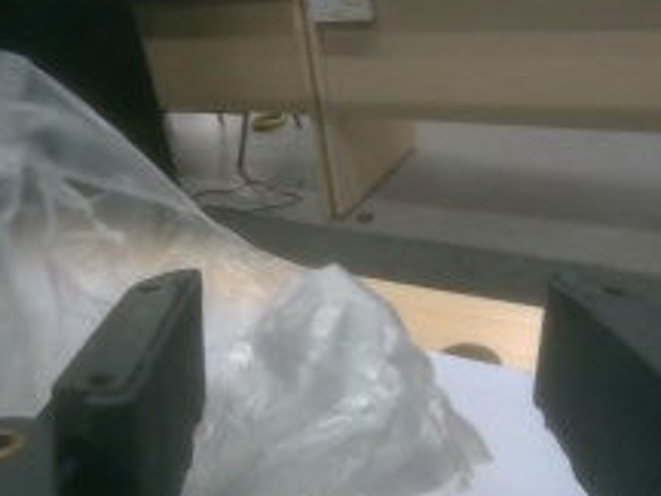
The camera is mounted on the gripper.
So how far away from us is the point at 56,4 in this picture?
About 1348 mm
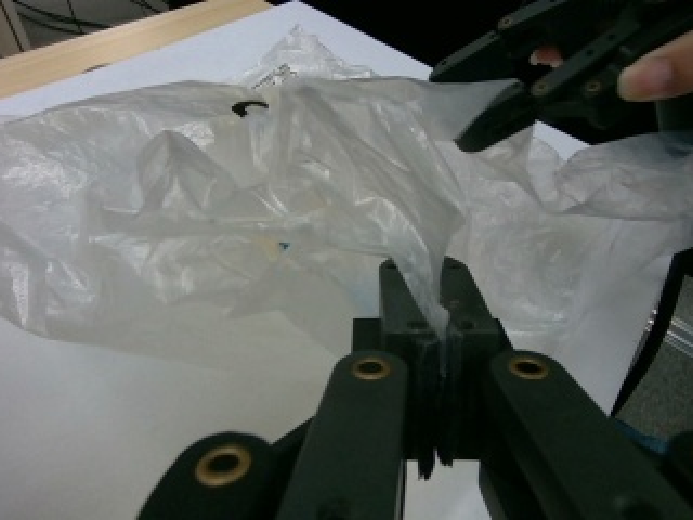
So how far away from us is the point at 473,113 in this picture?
About 224 mm
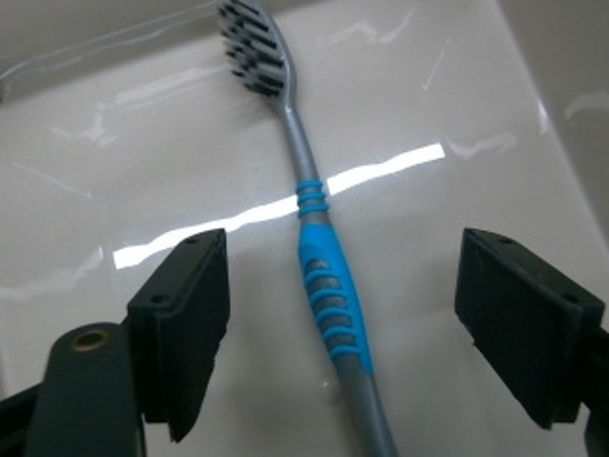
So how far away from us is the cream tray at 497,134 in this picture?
About 123 mm
